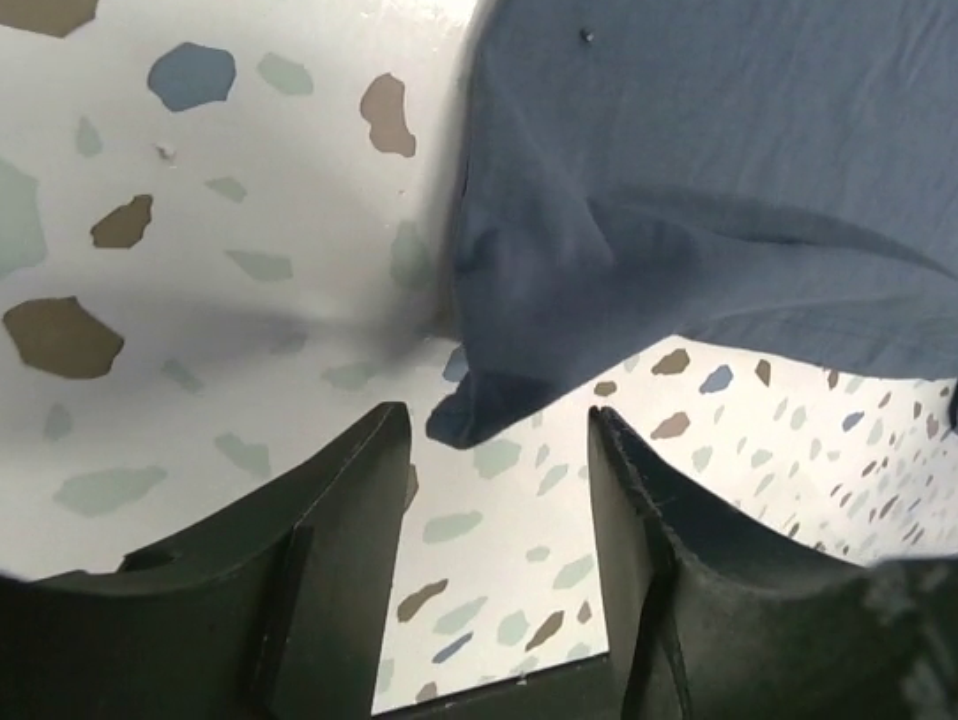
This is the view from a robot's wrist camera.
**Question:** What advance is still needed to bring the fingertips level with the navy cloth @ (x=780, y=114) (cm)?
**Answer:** 12.0 centimetres

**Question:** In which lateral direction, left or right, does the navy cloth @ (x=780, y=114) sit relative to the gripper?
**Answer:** right

